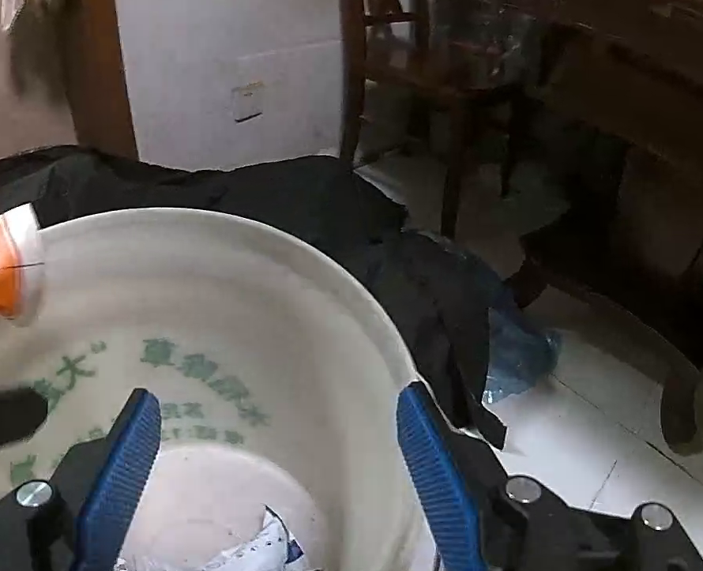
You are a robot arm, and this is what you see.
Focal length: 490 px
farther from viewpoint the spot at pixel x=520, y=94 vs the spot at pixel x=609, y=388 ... the spot at pixel x=520, y=94
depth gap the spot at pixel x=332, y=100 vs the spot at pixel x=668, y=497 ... 0.661 meters
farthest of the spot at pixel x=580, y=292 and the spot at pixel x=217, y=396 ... the spot at pixel x=580, y=292
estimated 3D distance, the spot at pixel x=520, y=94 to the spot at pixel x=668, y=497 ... 1.103 meters
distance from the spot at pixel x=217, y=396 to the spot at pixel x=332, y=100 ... 1.215 meters
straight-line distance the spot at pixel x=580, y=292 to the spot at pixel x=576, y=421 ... 0.248 meters
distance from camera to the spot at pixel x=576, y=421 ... 0.854 meters
